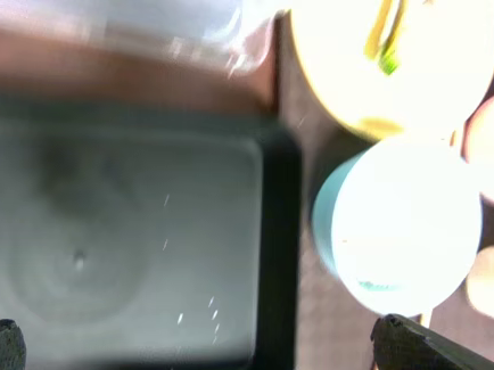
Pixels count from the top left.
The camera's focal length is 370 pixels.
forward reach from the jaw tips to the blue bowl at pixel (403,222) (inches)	6.8
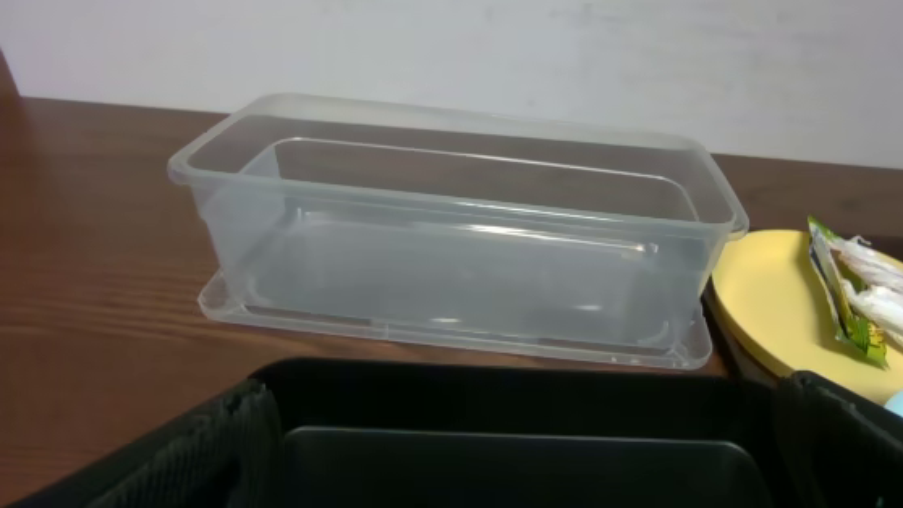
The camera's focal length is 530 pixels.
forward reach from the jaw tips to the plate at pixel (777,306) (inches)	9.7
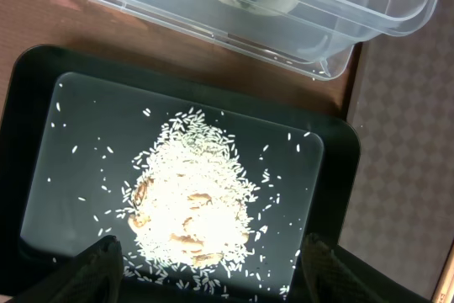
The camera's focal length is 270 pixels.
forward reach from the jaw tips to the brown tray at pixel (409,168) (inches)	6.1
